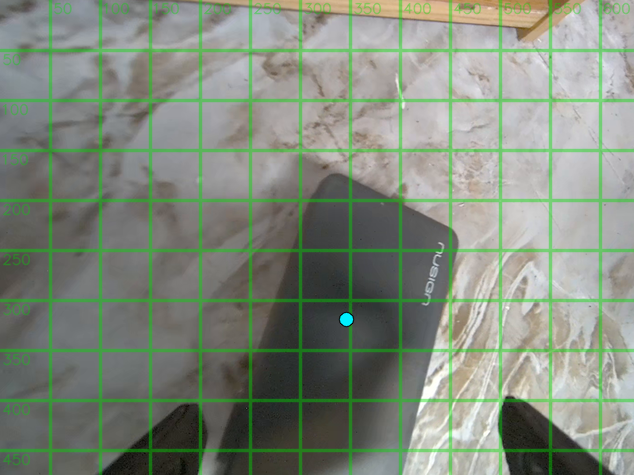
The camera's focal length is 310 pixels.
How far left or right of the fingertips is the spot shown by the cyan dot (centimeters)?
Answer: left by 0.2 cm
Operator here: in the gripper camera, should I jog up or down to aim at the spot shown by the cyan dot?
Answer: up
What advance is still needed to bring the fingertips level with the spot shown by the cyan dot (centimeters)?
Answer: ~3.1 cm
